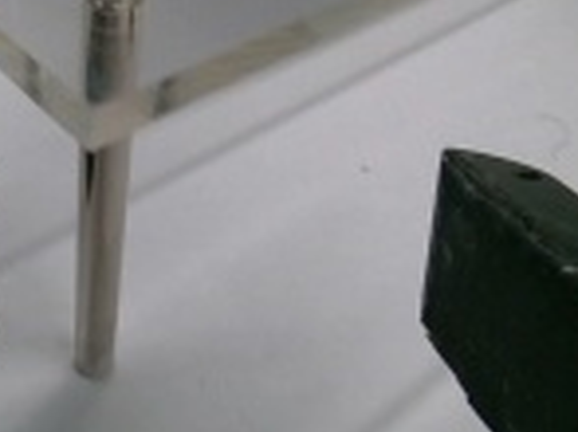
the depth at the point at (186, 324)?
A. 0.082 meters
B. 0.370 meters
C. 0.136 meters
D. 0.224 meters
C
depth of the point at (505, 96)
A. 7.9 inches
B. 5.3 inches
A
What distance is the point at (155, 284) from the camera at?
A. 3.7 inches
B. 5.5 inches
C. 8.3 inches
B
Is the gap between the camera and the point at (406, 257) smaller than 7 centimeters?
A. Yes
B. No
B
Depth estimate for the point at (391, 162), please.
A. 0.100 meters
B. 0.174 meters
B
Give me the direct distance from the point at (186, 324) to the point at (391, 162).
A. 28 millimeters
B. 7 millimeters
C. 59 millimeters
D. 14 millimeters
C
